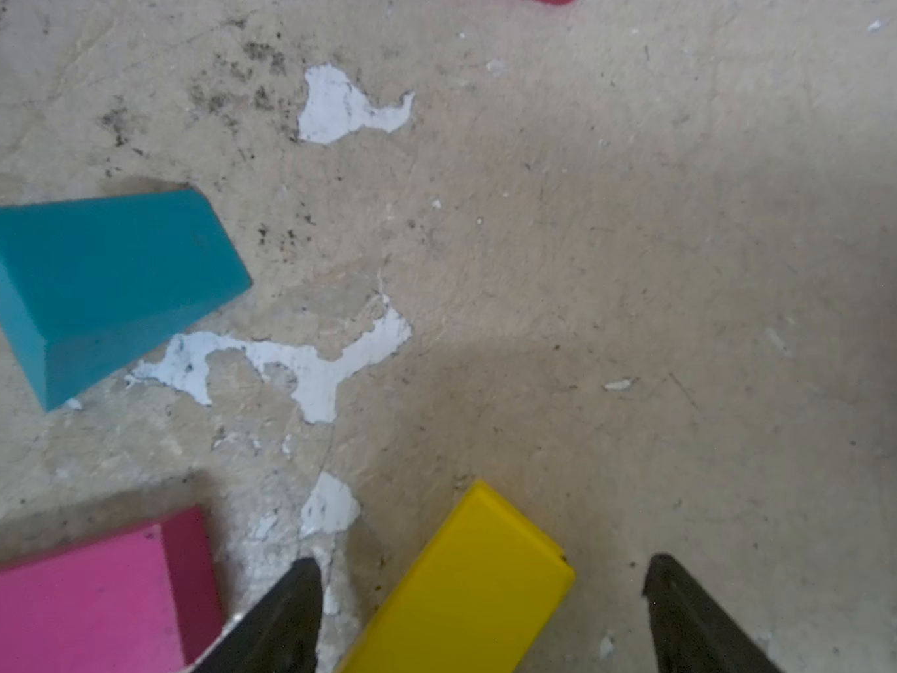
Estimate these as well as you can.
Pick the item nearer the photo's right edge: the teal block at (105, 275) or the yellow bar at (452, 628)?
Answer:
The yellow bar.
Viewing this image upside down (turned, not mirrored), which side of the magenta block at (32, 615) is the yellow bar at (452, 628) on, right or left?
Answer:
Left.
